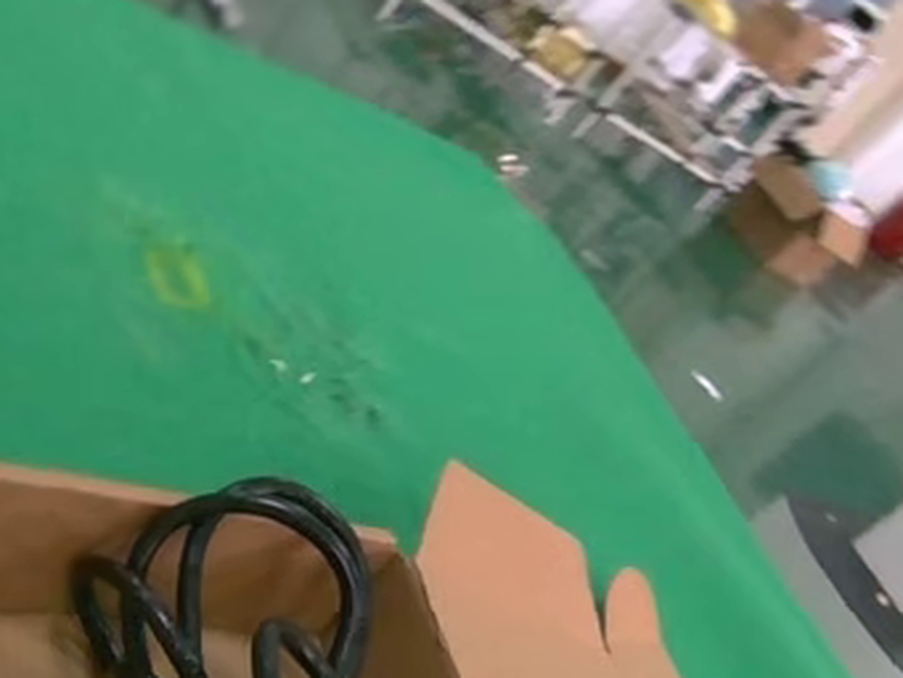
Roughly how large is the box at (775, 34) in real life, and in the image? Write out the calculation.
True size ≈ 42.7 cm
Endpoints: (743, 6), (811, 65)
Apparent size = √((811 − 743)² + (65 − 6)²) = 90 px
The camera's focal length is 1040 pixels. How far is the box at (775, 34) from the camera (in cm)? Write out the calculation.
Distance = focal length × true size ÷ apparent size = 1040 × 42.7 ÷ 90 = 493.4 cm
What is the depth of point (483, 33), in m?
4.631
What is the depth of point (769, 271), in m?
5.183
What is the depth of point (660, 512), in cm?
63.8
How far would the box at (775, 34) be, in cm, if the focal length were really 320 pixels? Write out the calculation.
Distance = focal length × true size ÷ apparent size = 320 × 42.7 ÷ 90 = 151.8 cm
